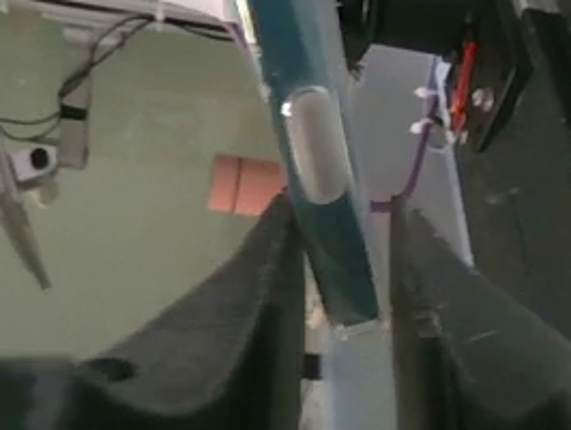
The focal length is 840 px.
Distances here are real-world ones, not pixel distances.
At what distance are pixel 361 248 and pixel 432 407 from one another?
0.070 m

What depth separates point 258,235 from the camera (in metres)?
0.119

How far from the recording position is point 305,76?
10.9 centimetres

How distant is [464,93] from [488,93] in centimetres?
4.0

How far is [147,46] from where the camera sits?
3.083 feet

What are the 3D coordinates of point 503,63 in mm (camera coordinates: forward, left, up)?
(450, -120, 83)

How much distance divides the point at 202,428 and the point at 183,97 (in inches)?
37.34

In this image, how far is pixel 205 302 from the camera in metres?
0.097

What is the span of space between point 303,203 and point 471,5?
16.03 inches

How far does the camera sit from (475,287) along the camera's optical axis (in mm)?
98

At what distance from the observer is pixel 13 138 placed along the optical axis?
3.302ft

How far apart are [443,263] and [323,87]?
0.091 ft

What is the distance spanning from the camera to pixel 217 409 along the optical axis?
51 millimetres

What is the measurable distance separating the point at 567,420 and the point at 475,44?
48.4 centimetres

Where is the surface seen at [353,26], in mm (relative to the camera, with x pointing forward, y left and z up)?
(481, -40, 110)

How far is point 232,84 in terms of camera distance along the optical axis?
0.968 metres

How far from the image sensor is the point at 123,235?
1.098m

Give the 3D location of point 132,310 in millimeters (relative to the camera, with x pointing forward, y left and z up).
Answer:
(1166, 202, -124)
